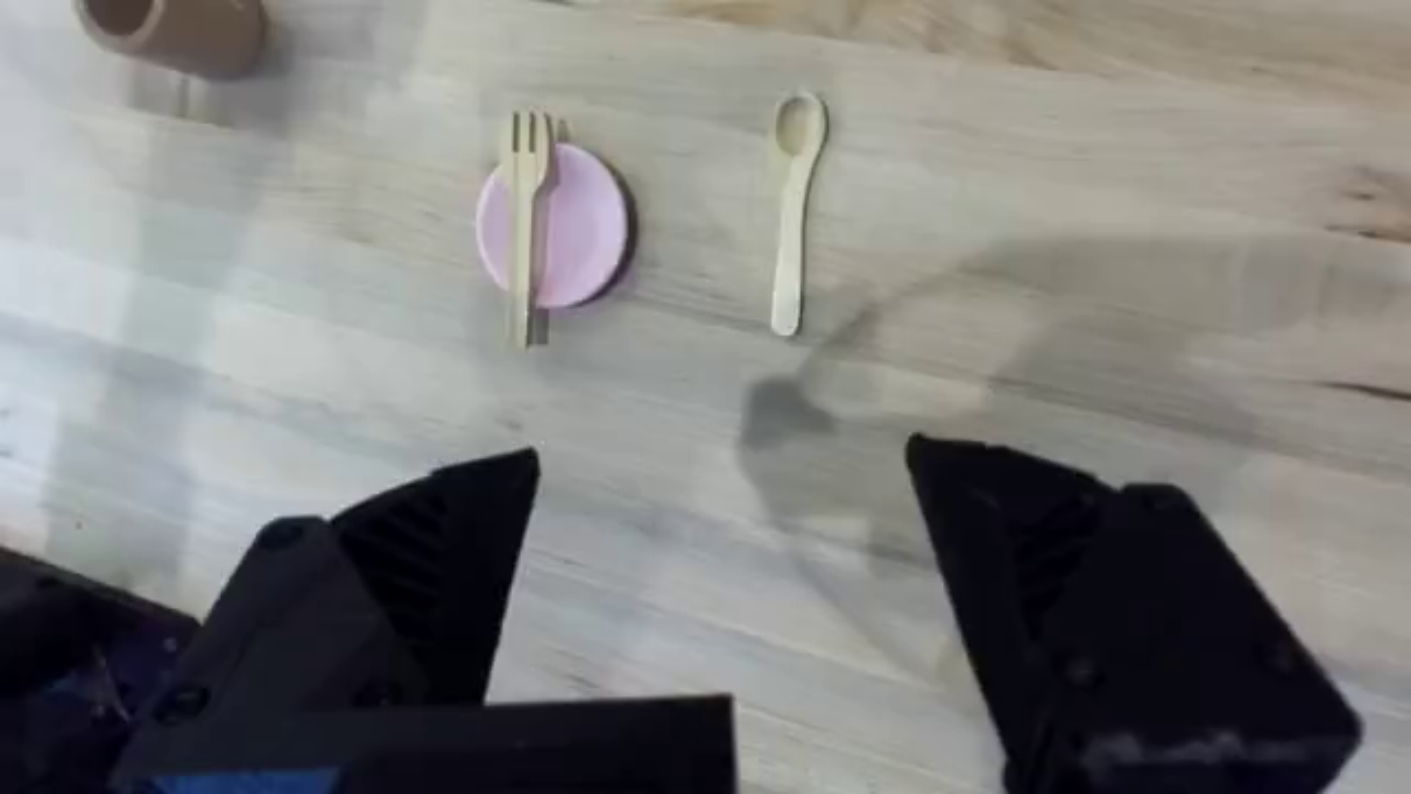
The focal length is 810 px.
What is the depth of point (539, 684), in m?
0.433
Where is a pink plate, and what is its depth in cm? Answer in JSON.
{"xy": [585, 206], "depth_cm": 39.1}
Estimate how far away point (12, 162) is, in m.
0.488
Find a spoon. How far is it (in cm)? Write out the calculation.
Position in the image: (801, 117)
Edge pixels: (778, 333), (804, 94)
Apparent size = √((804 - 778)² + (333 - 94)²) = 240 px
Actual size ≈ 10.8 cm
Depth = focal length × actual size / apparent size = 810 × 10.8 / 240 = 36.5 cm
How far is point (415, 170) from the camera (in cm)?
41.9
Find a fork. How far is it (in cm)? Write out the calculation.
Position in the image: (525, 144)
Edge pixels: (526, 113), (526, 347)
Apparent size = 347 - 113 = 234 px
Actual size ≈ 11.6 cm
Depth = focal length × actual size / apparent size = 810 × 11.6 / 234 = 40.2 cm
